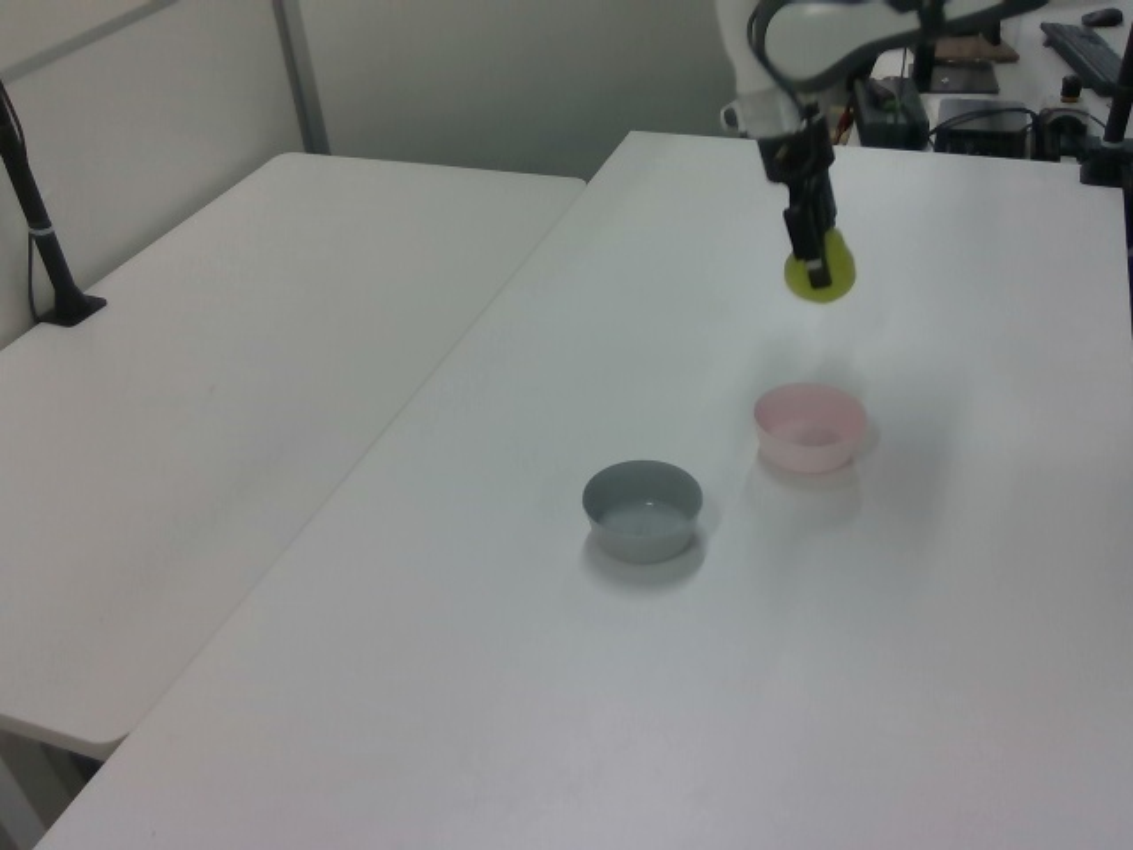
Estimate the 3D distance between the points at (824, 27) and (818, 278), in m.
0.305
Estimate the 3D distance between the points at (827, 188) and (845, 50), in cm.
24.1
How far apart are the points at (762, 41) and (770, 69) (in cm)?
2.7
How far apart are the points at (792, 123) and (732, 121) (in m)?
0.099
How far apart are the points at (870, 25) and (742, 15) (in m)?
0.168
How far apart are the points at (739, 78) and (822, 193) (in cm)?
15.1
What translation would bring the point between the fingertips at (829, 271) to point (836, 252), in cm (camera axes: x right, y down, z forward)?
1.3, -2.5, 2.0
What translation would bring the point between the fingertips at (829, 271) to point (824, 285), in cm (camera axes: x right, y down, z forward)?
-1.3, 2.0, -3.1
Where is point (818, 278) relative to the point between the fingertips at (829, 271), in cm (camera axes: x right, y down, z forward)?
-2.1, 1.3, -3.9
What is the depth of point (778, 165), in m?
1.135
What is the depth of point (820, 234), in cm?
115.4
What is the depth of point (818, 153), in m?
1.121
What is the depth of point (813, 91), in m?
0.991
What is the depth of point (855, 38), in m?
0.937
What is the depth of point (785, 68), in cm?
97.3
